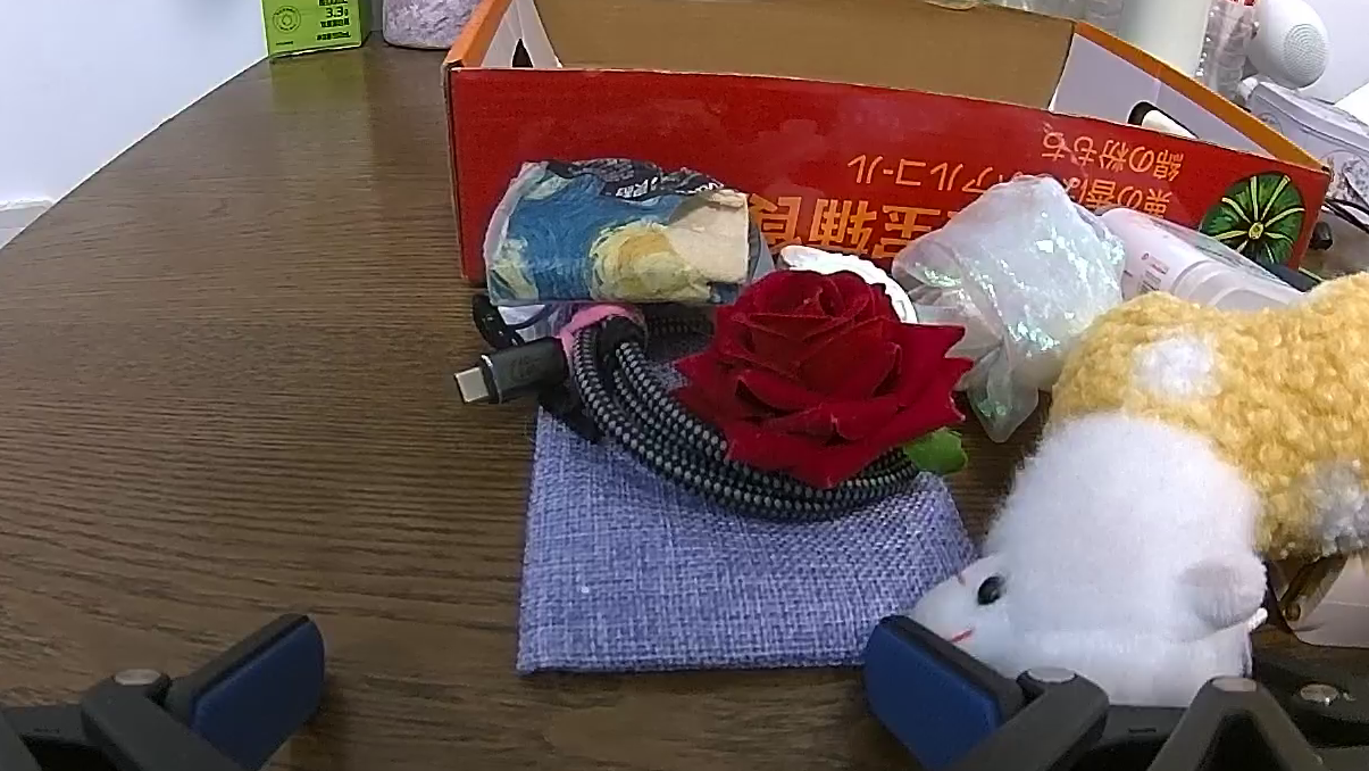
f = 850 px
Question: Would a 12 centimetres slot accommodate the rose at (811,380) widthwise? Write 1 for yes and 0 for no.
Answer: 1

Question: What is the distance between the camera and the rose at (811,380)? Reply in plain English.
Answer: Estimated at 16.5 centimetres.

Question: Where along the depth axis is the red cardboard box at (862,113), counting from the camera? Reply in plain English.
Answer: Close to 22.0 centimetres.

